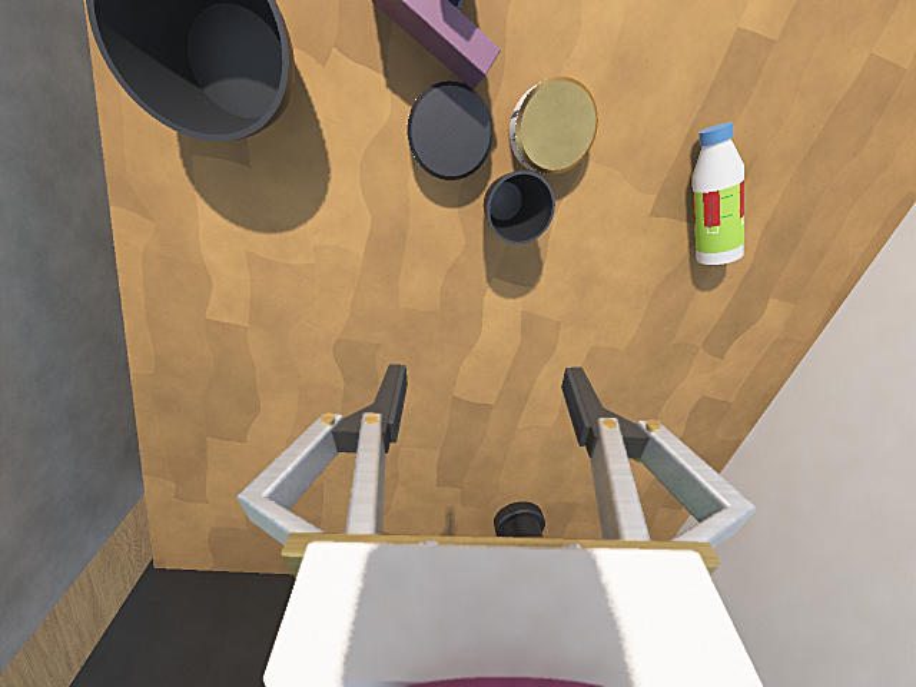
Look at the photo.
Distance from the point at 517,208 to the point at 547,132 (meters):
0.083
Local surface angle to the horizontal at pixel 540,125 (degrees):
0
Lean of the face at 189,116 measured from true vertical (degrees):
11
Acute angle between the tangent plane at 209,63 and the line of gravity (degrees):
90
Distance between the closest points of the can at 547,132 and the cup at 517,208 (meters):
0.012
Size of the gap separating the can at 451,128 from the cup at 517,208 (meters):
0.020
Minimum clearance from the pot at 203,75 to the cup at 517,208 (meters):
0.186
